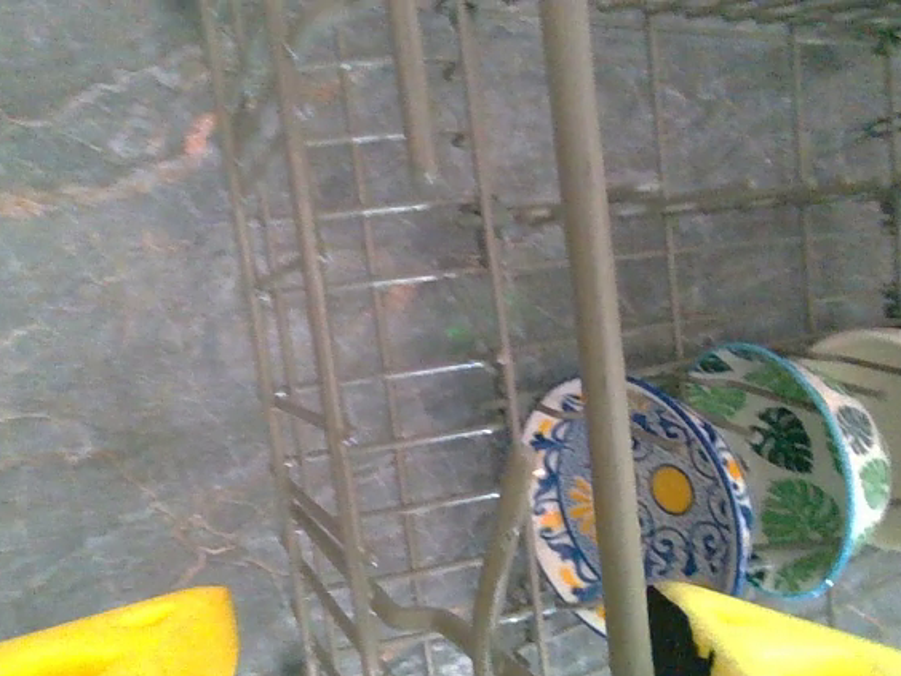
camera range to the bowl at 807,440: 32.2 cm
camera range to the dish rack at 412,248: 31.4 cm
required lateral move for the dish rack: left
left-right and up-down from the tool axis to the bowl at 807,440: right by 19.1 cm, then down by 9.4 cm
